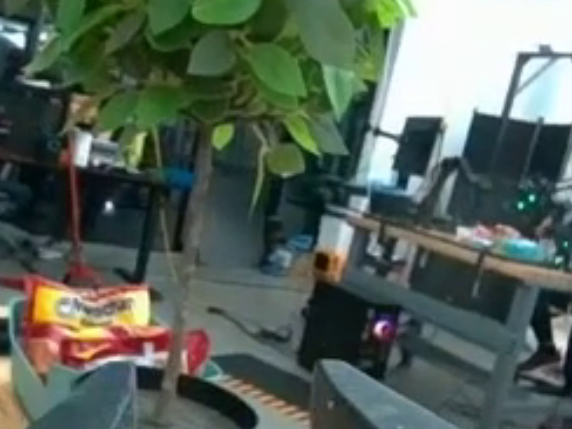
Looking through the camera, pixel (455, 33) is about 17.4 ft away.
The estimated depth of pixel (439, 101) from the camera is 17.5 ft.
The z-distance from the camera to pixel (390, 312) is 12.5 ft.
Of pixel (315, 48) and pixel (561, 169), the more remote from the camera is pixel (561, 169).
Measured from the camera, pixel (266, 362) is 12.5 ft away.
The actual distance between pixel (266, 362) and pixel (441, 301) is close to 2.9 ft.
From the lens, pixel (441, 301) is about 11.8 ft away.
